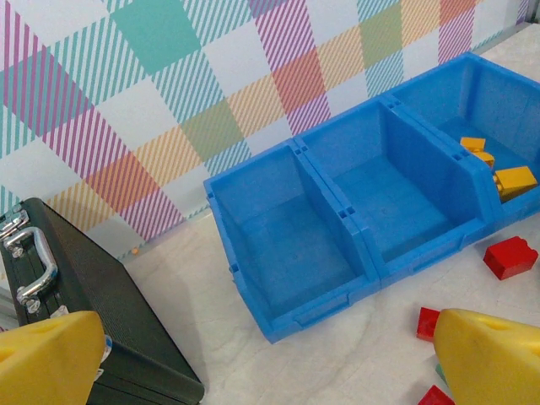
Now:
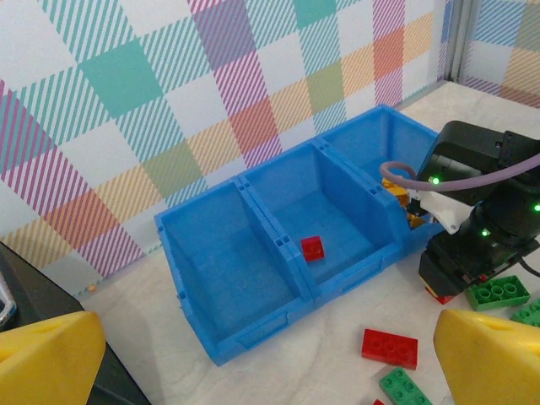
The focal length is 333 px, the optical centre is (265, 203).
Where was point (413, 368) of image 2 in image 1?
hidden
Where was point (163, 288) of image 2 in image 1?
[203, 254]
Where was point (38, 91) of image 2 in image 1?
[71, 46]
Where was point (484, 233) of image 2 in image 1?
out of view
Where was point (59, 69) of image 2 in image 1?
[91, 20]
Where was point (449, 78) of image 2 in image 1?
[532, 19]
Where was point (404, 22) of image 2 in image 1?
out of view
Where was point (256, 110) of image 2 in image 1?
[302, 63]
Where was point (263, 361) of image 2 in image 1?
[306, 334]
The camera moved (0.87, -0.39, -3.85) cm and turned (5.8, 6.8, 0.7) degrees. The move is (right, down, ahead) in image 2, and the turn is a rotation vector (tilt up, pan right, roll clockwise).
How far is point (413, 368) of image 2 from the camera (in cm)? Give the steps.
In image 1: hidden, so can't triangulate
Depth: about 39.5 cm
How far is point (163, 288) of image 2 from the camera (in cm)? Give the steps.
In image 1: (203, 254)
Lens distortion: small
With the camera's turn undone = (203, 254) rotated by (-5.8, -6.8, -0.7) degrees = (160, 292)
Shift in y = 292 - 288 = 4 px, too small to triangulate
Depth: about 57.4 cm
